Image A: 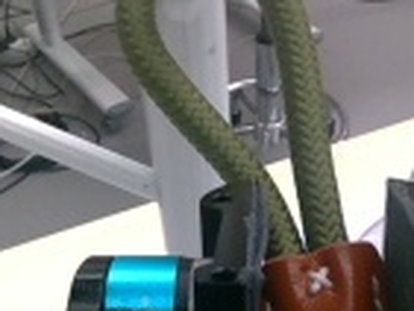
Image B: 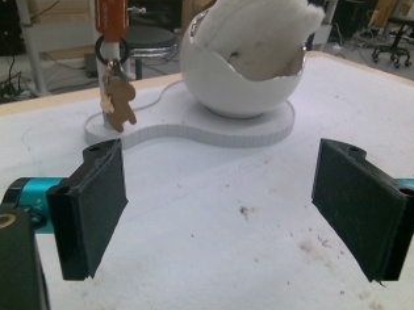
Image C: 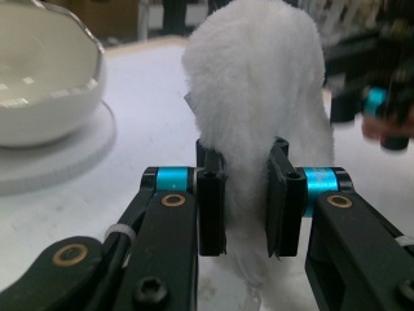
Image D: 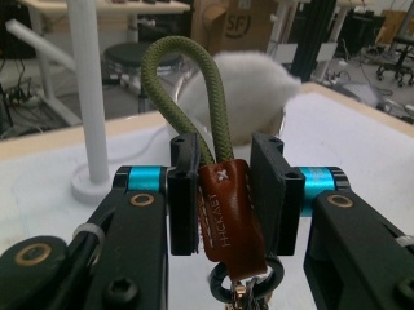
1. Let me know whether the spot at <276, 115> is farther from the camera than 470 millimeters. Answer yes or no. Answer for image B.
No
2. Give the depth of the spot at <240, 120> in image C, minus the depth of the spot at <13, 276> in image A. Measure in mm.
-229 millimeters
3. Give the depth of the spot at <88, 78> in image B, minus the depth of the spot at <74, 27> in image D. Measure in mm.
1731 millimeters
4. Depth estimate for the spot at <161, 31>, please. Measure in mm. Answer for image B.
Around 1135 millimeters
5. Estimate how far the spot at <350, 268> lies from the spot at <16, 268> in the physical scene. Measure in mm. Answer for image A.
Around 266 millimeters
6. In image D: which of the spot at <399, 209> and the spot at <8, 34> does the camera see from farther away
The spot at <8, 34>
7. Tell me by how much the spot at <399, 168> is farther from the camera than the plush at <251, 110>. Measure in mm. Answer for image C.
Around 266 millimeters
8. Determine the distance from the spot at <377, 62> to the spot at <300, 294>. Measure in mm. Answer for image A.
Around 1708 millimeters
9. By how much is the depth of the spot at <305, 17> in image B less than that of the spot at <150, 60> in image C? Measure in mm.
258 millimeters
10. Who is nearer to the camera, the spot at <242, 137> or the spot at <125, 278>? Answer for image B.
The spot at <125, 278>
